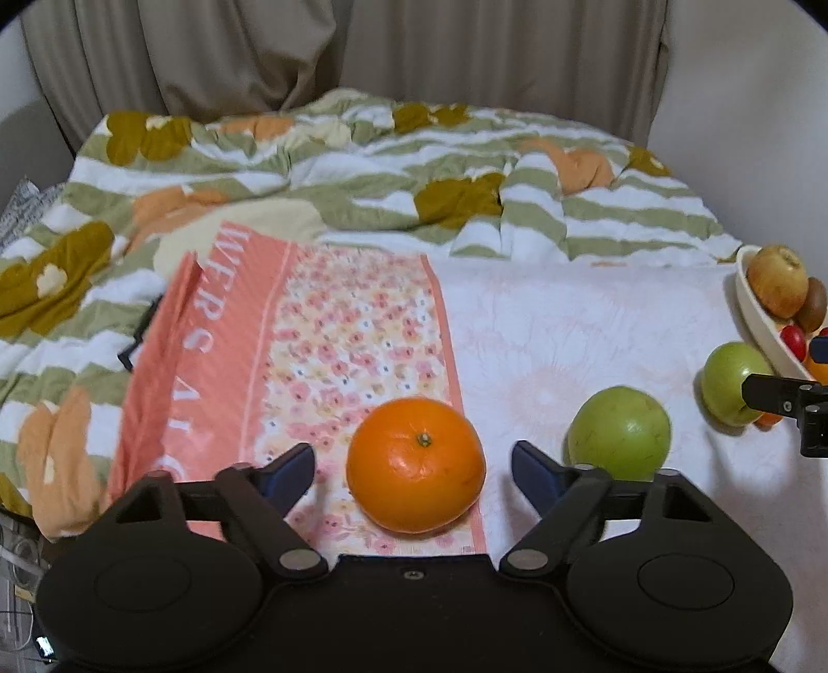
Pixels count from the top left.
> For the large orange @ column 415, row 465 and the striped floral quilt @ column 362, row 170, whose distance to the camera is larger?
the striped floral quilt
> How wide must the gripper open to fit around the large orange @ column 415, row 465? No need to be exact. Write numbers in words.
six centimetres
